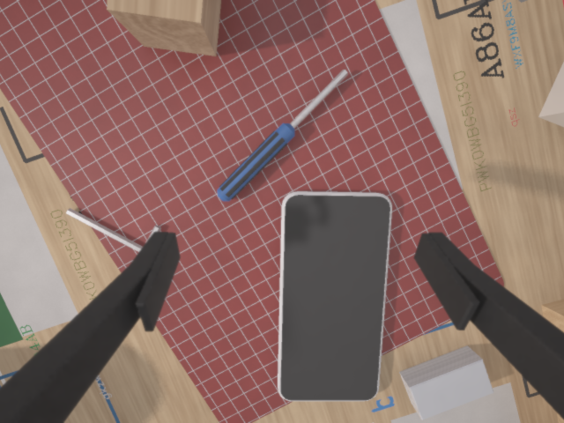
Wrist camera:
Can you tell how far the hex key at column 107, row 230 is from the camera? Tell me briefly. Looks like 8.1 inches.
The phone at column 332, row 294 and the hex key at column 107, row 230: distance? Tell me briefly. Around 6.4 inches, point to point.
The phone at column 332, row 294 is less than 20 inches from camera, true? yep
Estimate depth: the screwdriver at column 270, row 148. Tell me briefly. It's 7.7 inches away.
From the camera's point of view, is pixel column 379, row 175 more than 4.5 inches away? yep
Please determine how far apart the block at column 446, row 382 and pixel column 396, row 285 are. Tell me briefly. Around 2.9 inches, point to point.
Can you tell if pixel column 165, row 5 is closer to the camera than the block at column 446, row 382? yep
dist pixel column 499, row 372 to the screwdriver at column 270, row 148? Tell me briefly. Around 9.6 inches, point to point.
